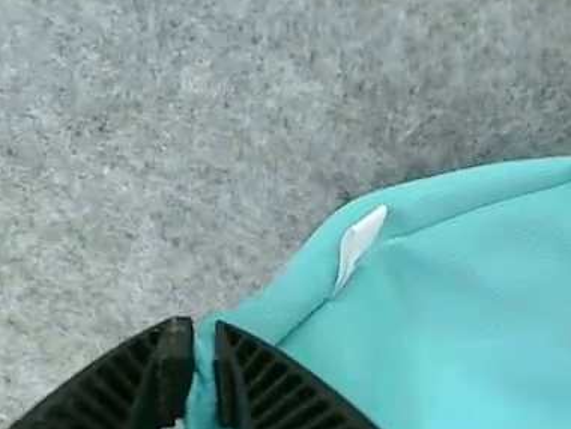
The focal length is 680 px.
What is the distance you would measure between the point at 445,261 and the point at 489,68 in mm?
51

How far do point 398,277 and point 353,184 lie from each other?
0.031m

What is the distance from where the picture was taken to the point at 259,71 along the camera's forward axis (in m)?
0.178

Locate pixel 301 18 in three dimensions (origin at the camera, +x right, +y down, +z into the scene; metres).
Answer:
(0.004, -0.049, 0.174)

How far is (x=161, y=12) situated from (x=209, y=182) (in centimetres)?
4.7

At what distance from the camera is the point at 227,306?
20.5 cm

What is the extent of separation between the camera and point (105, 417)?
0.098m

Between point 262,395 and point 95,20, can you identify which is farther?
point 95,20

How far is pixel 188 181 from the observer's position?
0.620ft

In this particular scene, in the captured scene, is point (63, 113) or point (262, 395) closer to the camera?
point (262, 395)

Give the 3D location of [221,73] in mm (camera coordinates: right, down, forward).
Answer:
(-17, -37, 178)

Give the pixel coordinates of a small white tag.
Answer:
(359, 247)

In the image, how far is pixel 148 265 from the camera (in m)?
0.198

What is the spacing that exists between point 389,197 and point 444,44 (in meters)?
0.042

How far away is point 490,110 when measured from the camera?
0.615 ft

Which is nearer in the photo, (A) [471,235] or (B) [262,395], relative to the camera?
(B) [262,395]

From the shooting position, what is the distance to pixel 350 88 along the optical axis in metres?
0.182

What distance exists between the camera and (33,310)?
0.201m
